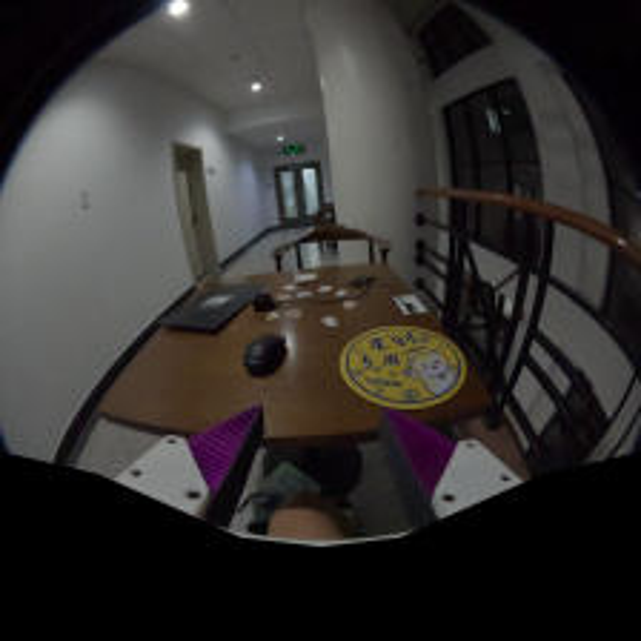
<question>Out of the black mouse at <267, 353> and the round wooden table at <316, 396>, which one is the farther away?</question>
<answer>The black mouse</answer>
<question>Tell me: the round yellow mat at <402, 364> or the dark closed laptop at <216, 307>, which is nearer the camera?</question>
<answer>The round yellow mat</answer>
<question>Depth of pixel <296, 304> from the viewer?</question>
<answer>2.2ft</answer>
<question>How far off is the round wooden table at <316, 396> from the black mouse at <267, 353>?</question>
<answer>0.4ft</answer>
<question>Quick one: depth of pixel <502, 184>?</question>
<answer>10.9ft</answer>
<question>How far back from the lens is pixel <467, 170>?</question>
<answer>13.8ft</answer>
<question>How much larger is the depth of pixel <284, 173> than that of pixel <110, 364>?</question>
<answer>15.6ft</answer>
